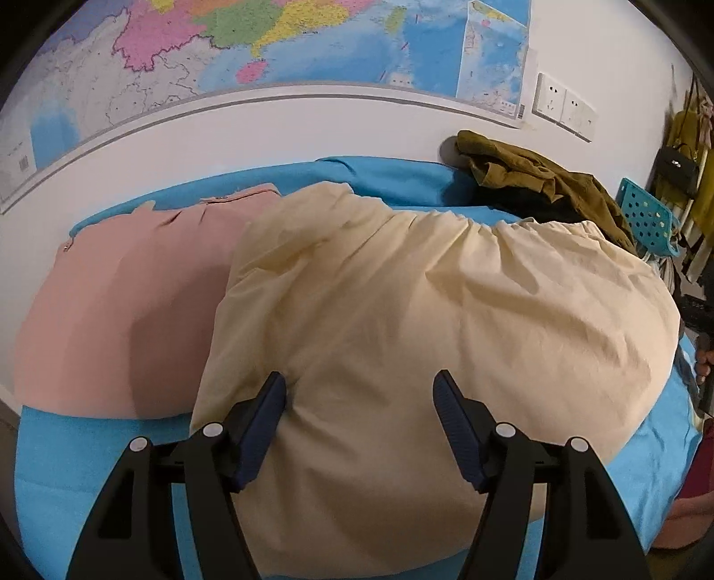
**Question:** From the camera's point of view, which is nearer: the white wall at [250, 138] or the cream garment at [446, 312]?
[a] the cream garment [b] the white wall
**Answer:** a

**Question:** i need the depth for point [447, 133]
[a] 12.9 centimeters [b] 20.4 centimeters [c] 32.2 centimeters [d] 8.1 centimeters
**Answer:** c

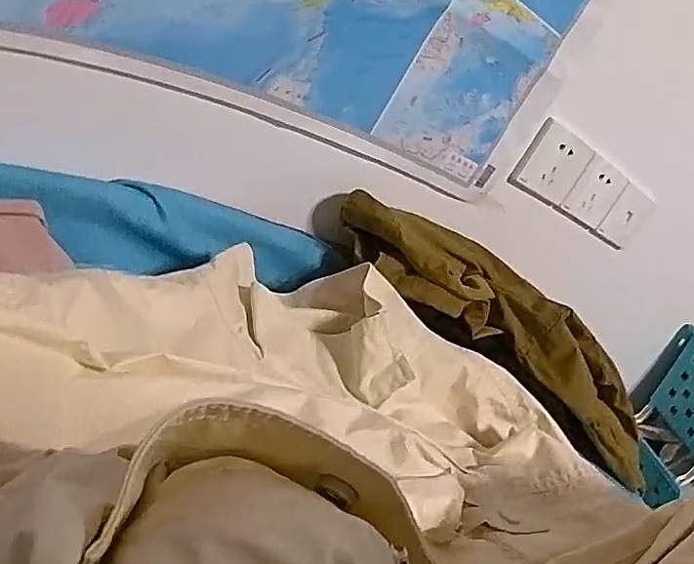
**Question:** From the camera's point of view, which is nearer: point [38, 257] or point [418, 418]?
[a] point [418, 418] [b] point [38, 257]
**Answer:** b

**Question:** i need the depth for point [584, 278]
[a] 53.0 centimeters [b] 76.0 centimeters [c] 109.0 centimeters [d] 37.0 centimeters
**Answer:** b

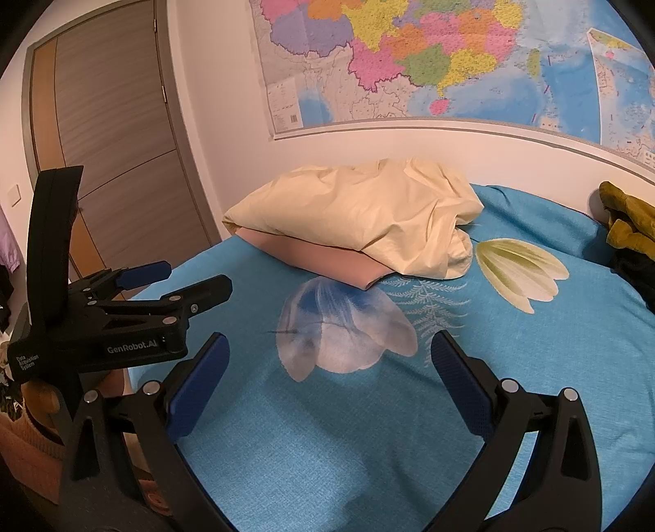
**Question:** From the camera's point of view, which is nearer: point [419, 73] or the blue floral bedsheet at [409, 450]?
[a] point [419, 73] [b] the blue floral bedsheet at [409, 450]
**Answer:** b

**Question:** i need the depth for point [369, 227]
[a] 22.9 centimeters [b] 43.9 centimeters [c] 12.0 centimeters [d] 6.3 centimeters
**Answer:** a

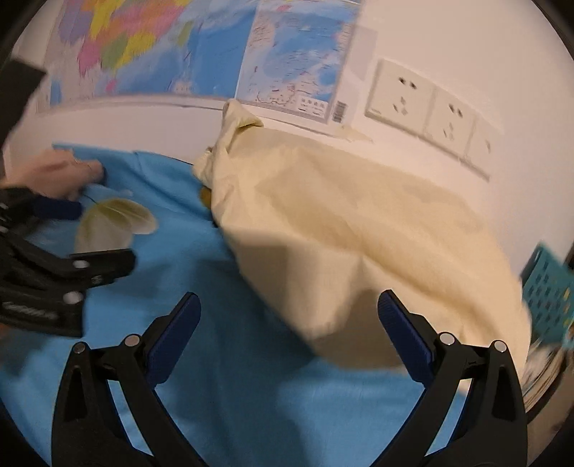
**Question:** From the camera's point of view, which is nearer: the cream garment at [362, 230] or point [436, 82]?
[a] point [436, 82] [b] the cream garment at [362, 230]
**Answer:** b

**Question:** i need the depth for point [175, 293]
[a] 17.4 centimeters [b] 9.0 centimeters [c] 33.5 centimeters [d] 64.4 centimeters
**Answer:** a

